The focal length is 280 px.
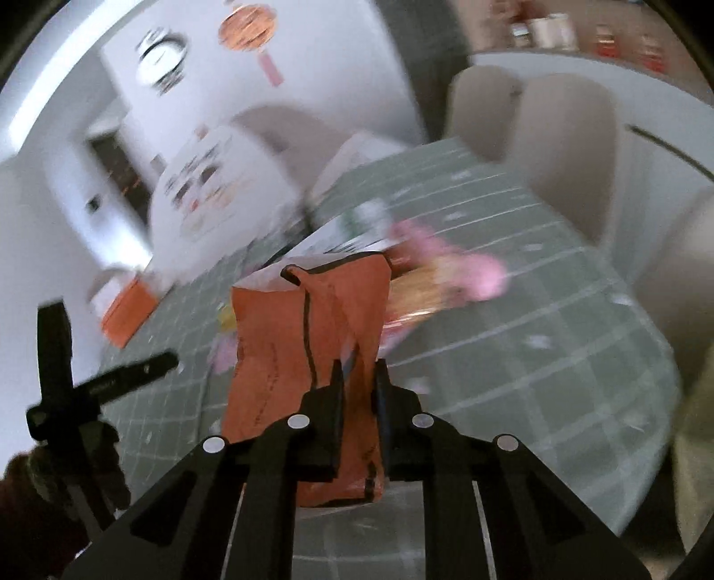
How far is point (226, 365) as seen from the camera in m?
0.279

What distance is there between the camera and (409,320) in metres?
0.205

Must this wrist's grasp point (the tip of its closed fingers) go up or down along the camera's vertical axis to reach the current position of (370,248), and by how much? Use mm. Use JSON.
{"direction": "up", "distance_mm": 80}

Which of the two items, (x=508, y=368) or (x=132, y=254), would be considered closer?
(x=508, y=368)

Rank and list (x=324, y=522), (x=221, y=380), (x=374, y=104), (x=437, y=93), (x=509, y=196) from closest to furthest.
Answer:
(x=324, y=522) → (x=221, y=380) → (x=509, y=196) → (x=437, y=93) → (x=374, y=104)

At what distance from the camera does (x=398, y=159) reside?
0.484 meters

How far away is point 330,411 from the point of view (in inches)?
3.15

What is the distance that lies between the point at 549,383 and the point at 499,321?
0.215ft

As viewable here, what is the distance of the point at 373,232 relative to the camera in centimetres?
23.9

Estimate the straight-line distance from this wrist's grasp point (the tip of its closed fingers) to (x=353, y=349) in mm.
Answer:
23

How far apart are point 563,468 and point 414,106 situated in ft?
7.104

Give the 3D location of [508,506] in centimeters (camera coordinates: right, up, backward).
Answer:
(3.3, -4.6, -4.1)

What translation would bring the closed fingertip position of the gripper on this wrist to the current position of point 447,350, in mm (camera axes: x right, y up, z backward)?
(68, -2, -73)

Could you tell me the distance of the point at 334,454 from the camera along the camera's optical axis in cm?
6.4

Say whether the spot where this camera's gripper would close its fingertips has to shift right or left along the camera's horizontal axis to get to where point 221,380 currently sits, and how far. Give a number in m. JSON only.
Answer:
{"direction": "left", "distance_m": 0.150}

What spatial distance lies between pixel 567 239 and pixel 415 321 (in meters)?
0.192

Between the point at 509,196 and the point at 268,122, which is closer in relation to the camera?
the point at 509,196

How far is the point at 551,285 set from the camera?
0.650ft

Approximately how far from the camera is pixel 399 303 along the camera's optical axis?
0.662ft

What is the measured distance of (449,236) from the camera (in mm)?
287

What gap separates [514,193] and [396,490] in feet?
1.147

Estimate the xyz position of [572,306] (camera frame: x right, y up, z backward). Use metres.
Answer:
(0.178, -0.005, -0.178)

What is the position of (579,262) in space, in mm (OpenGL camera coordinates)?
(212, 36, -198)

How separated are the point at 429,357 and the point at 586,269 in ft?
0.572

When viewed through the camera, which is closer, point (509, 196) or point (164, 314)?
point (509, 196)

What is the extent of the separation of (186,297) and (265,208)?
21.9 cm

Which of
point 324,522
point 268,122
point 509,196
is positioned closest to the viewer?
point 324,522
